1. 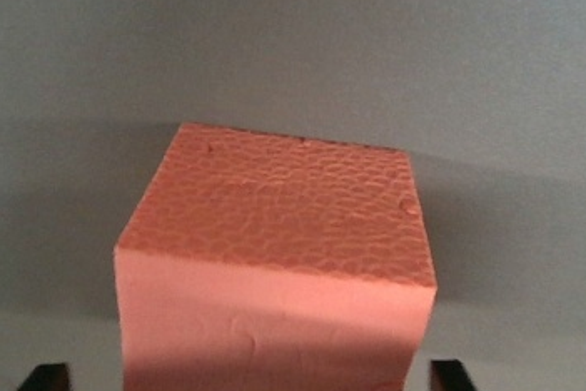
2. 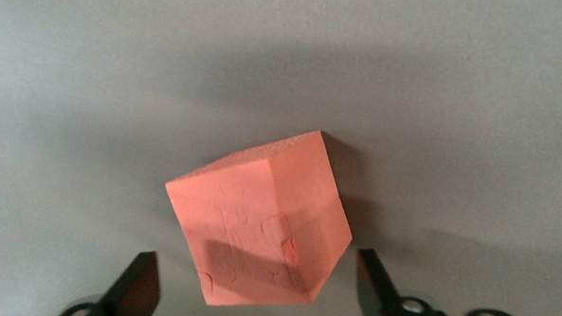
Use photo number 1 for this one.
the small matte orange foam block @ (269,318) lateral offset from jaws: right 0.2 inches
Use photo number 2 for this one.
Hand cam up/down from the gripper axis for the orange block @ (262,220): up
